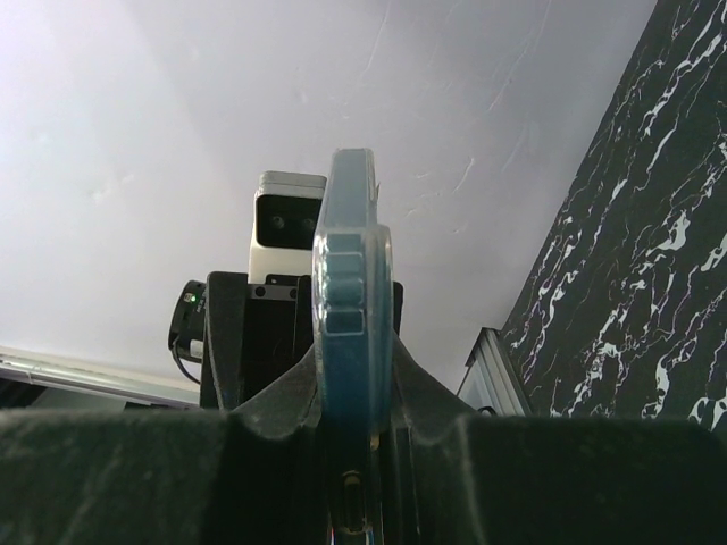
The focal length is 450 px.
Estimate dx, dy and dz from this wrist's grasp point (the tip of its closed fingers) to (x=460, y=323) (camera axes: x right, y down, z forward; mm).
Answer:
(182, 66, 686)

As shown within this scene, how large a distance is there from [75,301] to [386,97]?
682mm

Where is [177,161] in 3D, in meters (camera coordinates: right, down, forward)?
(-0.296, -0.183, 0.703)

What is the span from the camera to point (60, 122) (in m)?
0.68

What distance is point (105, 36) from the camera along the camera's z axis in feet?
2.04

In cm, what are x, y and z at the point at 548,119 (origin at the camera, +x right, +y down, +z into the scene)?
(27.4, -23.4, 65.8)

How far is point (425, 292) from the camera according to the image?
806 mm

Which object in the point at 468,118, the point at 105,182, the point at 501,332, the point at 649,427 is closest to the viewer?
the point at 649,427

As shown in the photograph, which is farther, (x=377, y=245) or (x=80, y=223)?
(x=80, y=223)

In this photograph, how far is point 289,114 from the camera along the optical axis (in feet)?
2.18

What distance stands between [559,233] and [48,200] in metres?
0.82

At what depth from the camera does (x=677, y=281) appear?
0.42 metres

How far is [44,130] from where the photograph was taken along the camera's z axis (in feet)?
2.25

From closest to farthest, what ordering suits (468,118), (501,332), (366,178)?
(366,178) < (468,118) < (501,332)

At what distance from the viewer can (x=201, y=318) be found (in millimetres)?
318

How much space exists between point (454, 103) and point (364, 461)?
2.130 ft

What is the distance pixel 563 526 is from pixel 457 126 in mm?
694

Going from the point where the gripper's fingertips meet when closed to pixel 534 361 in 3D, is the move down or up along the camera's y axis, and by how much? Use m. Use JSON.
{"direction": "down", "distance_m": 0.103}

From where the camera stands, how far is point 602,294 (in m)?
0.52

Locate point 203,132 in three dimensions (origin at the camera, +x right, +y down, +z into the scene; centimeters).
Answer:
(-24.6, -22.3, 68.1)

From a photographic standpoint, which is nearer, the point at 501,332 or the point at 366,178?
the point at 366,178

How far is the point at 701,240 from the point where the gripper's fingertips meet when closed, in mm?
403

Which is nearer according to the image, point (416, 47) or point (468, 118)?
point (416, 47)

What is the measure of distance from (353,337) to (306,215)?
189 mm

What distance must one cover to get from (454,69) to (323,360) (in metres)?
0.65

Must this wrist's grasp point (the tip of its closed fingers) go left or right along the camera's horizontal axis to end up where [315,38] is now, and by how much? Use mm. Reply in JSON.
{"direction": "left", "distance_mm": 67}

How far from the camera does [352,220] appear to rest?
0.280 feet
